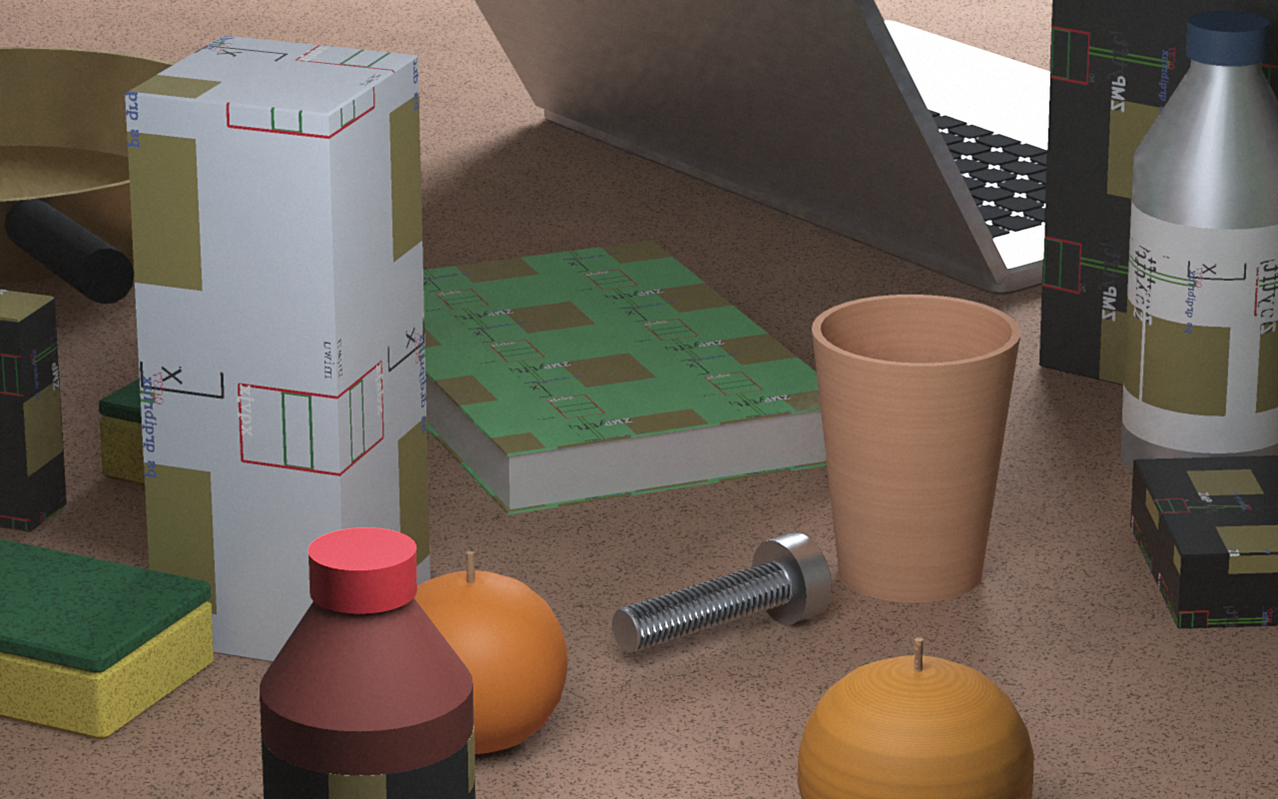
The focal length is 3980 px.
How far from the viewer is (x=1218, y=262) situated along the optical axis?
146.8cm

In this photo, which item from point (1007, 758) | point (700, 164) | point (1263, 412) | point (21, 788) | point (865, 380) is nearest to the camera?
point (1007, 758)

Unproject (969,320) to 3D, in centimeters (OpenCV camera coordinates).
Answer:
(11.8, -2.8, 142.0)

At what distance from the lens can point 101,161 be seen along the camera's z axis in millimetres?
1872

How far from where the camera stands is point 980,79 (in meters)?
1.966

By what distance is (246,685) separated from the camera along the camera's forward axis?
134.1cm

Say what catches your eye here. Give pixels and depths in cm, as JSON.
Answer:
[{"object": "bottle", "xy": [1206, 257], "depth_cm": 146.8}, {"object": "box", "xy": [278, 318], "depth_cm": 131.0}]

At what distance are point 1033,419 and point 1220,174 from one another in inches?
6.08

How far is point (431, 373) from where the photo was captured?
1.550 meters

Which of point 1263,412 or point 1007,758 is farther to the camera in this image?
point 1263,412

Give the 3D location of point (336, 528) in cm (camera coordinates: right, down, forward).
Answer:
(-10.1, 4.3, 133.0)

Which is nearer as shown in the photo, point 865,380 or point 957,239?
point 865,380

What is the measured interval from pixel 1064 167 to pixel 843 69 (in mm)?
117

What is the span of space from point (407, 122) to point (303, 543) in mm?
146

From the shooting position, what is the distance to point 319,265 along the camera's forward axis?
4.258ft

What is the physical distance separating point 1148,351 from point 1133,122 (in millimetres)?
114

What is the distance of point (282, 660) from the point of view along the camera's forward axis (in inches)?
43.73

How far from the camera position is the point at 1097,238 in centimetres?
158.9
